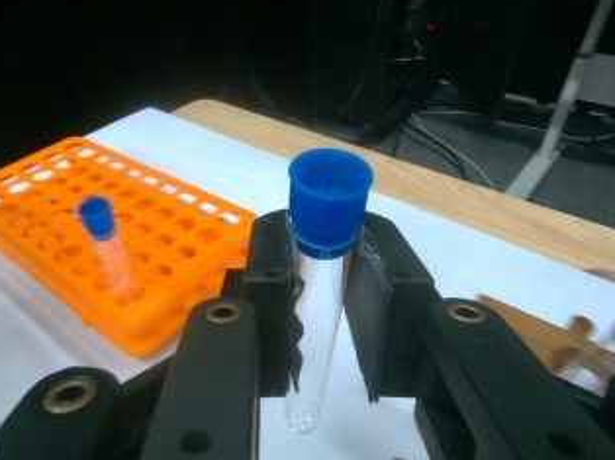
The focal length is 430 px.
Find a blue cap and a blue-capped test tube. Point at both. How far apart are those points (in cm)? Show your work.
Blue cap: pixel (331, 175), depth ≈ 7.3 cm
Blue-capped test tube: pixel (94, 208), depth ≈ 21.1 cm
Gap in the image plane ≈ 10.0 cm
Depth gap = 21.1 - 7.3 = 13.8 cm
Straight-line distance = sqrt(gap in the image plane^2 + depth gap^2) = sqrt(10.0^2 + 13.8^2) = 17.0 cm
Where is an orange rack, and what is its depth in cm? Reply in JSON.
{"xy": [181, 230], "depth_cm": 31.2}
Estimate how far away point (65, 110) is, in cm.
115.1
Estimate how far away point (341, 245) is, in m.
0.077
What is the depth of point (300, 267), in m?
0.082
